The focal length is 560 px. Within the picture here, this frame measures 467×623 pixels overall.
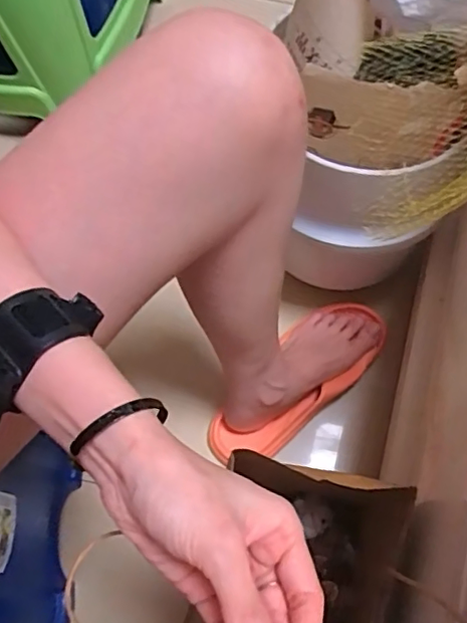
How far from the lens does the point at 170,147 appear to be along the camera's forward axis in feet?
1.05

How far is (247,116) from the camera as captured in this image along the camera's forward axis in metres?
0.32

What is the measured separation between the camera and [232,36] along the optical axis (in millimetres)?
324

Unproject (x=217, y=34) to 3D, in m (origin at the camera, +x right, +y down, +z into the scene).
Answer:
(-0.006, -0.149, 0.322)

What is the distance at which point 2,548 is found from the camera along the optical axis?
51.3 centimetres

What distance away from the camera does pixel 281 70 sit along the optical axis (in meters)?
0.34

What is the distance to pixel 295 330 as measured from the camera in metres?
0.72

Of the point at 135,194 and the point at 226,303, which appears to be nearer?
the point at 135,194

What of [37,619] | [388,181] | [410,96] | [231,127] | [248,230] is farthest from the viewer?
[37,619]

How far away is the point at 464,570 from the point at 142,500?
0.20 meters

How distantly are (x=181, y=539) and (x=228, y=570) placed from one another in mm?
24

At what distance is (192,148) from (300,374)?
1.235ft

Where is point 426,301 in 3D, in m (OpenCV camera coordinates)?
(0.236, -0.010, 0.665)

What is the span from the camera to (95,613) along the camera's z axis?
25.80 inches

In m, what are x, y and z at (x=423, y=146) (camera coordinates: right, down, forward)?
(0.161, -0.137, 0.471)

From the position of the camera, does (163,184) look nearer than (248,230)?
Yes

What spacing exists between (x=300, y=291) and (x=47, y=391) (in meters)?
0.51

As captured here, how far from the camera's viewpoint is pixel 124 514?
26.7 centimetres

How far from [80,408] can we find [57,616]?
1.571 ft

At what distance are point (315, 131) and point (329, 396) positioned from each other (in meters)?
0.32

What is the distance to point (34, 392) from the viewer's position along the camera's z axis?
0.29m

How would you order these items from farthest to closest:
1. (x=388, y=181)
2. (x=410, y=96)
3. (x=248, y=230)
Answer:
(x=388, y=181) > (x=410, y=96) > (x=248, y=230)

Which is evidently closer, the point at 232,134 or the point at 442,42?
the point at 232,134
